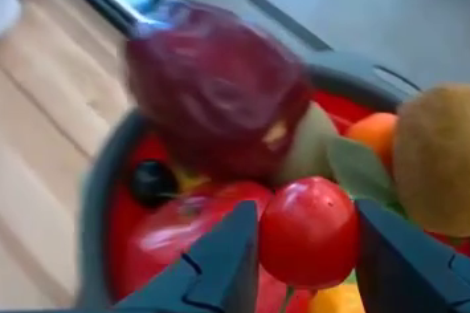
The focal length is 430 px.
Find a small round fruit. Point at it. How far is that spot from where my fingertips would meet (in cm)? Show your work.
Where the fingertips would meet: pixel (315, 223), depth ≈ 10.9 cm
Small round fruit: pixel (309, 219), depth ≈ 9.2 cm
Forward = object depth − fingertip depth = 9.2 − 10.9 = -1.7 cm
Right of the fingertips ≈ -0.3 cm
Down from the fingertips ≈ -0.4 cm
Total distance = √(forward² + right² + down²) = √((-1.7)² + (-0.3)² + (-0.4)²) = 1.8 cm
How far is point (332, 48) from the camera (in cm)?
190.8
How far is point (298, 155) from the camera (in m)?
0.22
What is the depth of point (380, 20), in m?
2.09
